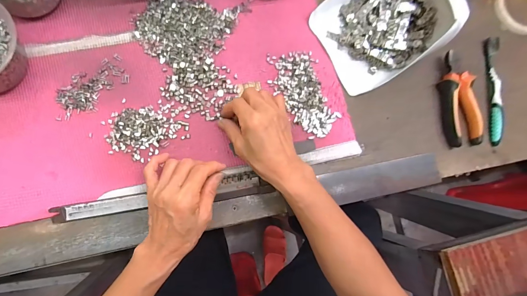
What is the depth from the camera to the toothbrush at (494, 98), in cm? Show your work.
Edges: (490, 37), (497, 146)
True size parallel to the image plane ≈ 18.0 cm
Apparent size = sqrt((497 - 490)^2 + (146 - 37)^2) = 109 px
Focal length ≈ 270 px
Distance from the camera = focal length * true size / apparent size = 270 * 18.0 / 109 = 44.6 cm
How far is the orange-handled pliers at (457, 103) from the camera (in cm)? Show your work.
Edges: (447, 52), (461, 146)
True size parallel to the image plane ≈ 15.1 cm
Apparent size = sqrt((461 - 447)^2 + (146 - 52)^2) = 95 px
Distance from the camera = focal length * true size / apparent size = 270 * 15.1 / 95 = 42.9 cm
